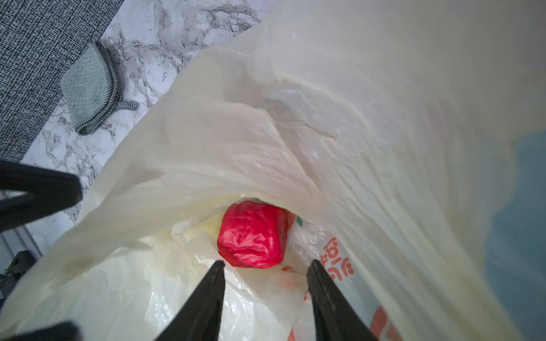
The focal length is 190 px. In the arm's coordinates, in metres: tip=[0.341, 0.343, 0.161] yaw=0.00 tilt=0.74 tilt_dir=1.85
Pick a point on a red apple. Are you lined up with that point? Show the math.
Red apple: pixel (251, 234)
Going straight down, the gripper lands at: (296, 241)
Error right in the picture: about -0.035 m
Error up in the picture: about 0.011 m
Picture right, in the arm's axes = (cos(yaw), sin(yaw)) = (cos(0.00), sin(0.00)) = (1.000, 0.000)
Picture up, in the arm's axes = (-sin(yaw), cos(yaw)) = (0.000, 1.000)
Move = error right * picture right + error up * picture up = -0.035 * (1.000, 0.000) + 0.011 * (0.000, 1.000) = (-0.035, 0.011) m
Target = tip + move = (0.341, 0.343) + (-0.035, 0.011) = (0.306, 0.354) m
Distance to move = sqrt((-0.035)^2 + 0.011^2) = 0.037 m
Lined up (within 0.02 m)? 0.037 >= 0.02, so no
